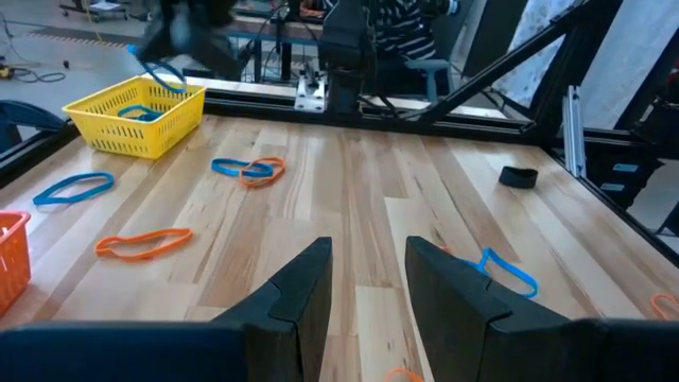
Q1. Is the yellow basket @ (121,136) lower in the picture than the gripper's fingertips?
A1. no

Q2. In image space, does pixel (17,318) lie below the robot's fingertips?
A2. yes

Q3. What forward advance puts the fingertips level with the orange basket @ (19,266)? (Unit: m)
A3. 0.12

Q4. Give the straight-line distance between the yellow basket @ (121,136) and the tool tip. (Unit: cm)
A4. 41

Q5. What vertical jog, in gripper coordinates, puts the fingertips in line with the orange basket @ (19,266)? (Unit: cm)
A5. down 8

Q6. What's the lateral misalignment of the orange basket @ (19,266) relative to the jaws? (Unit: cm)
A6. left 25

